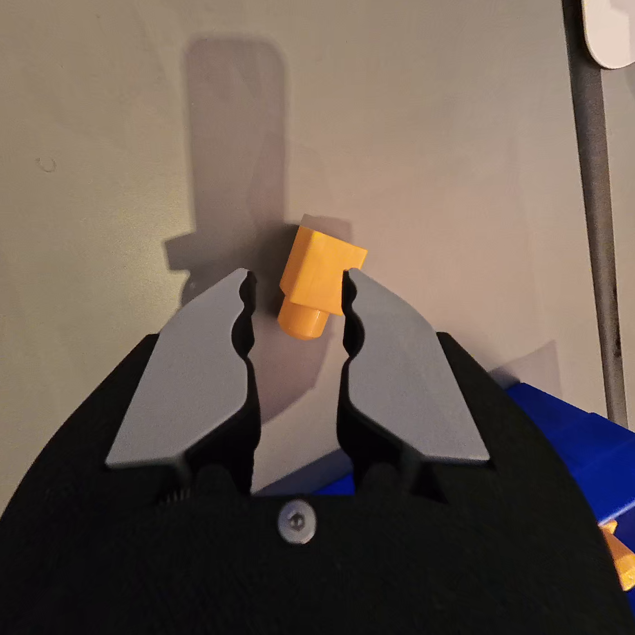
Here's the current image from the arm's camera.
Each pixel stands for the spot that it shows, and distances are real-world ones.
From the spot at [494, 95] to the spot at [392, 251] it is 109mm.
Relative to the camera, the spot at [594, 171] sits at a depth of 232mm.
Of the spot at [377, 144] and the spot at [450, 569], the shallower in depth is the spot at [450, 569].
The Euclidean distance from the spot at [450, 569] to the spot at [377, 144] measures 189mm.
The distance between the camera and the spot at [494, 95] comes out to 191mm.
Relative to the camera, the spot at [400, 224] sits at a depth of 203mm.
